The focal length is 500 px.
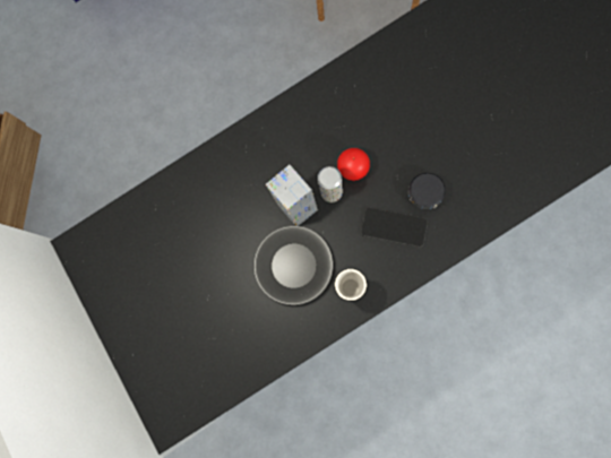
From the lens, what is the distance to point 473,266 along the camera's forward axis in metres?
1.903

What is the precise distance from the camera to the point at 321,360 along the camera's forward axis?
74.27 inches

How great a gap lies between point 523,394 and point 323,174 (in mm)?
1214

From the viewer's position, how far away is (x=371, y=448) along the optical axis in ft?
5.952

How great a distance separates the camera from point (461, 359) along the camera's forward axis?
6.053 feet

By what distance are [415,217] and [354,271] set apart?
223 millimetres

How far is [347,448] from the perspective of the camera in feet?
5.974

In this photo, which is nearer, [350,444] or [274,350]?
[274,350]

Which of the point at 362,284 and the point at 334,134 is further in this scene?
the point at 334,134

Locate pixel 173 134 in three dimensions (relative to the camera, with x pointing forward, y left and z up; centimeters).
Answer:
(211.2, 55.8, 40.2)

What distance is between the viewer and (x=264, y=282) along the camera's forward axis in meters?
1.225

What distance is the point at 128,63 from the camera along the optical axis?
7.201 ft

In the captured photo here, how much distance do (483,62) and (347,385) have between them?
118.6 centimetres

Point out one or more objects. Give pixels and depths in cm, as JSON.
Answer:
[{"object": "can", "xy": [427, 190], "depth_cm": 121.3}, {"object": "cup", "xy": [350, 284], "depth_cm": 121.8}, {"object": "box", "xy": [292, 195], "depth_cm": 107.5}]

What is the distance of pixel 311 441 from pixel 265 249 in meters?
0.945

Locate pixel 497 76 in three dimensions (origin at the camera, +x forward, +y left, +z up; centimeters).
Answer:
(128.8, -48.4, 38.6)

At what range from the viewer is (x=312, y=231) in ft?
4.046

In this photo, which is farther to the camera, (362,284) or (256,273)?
(256,273)
